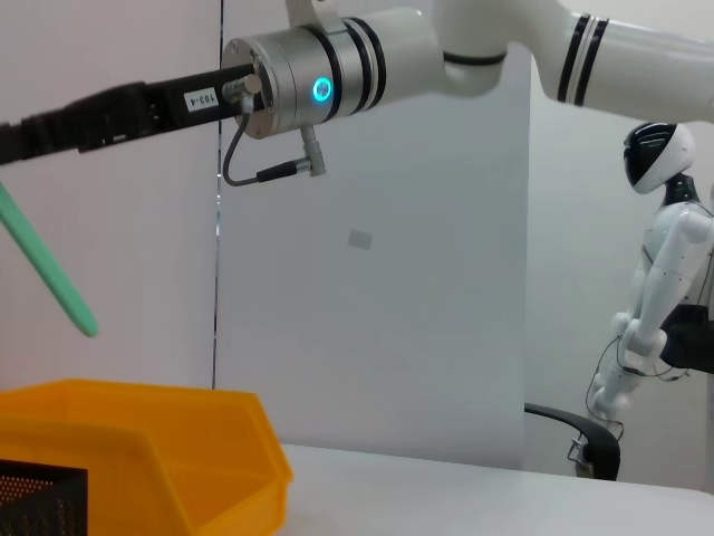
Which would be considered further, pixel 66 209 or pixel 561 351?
pixel 561 351

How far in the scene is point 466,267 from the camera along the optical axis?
0.823 metres

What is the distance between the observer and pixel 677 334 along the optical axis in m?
1.875

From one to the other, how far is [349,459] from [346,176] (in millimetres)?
348

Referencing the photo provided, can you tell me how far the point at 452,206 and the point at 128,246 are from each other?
37.9 centimetres

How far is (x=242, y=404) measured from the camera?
527 millimetres

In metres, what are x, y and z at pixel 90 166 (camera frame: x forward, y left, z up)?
(0.686, 0.259, 0.104)

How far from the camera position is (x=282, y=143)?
2.918 feet

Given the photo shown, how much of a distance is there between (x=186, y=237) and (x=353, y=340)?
244mm

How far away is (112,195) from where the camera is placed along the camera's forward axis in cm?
71.6

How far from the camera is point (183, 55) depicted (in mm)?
836

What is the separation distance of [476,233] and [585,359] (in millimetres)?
1744

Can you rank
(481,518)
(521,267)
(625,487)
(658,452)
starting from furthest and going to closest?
(658,452) > (521,267) > (625,487) > (481,518)

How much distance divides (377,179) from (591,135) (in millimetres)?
1782

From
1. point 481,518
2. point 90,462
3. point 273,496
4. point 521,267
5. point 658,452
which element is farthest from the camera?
point 658,452

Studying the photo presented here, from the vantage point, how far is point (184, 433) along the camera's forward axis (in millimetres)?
541

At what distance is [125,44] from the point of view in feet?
2.401

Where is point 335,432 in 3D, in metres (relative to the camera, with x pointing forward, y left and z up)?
(0.860, 0.018, -0.205)

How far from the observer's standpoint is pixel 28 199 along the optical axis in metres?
0.612

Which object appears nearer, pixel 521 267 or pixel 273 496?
pixel 273 496

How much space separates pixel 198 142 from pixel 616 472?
36.43 inches

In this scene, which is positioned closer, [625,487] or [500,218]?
[625,487]

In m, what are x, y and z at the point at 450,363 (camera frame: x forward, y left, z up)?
(0.825, -0.122, -0.113)
